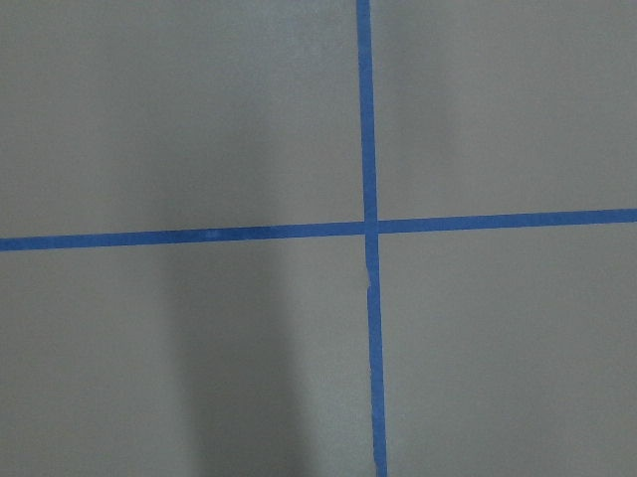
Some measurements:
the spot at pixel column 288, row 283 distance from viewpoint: 35.0 cm
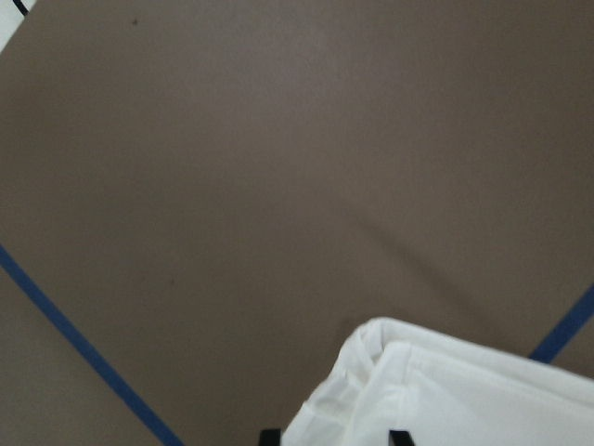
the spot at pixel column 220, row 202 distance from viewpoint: 26.9 cm
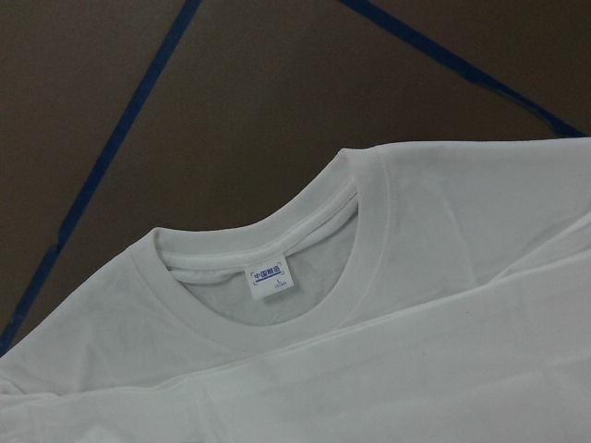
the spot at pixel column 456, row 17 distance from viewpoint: 28.1 cm
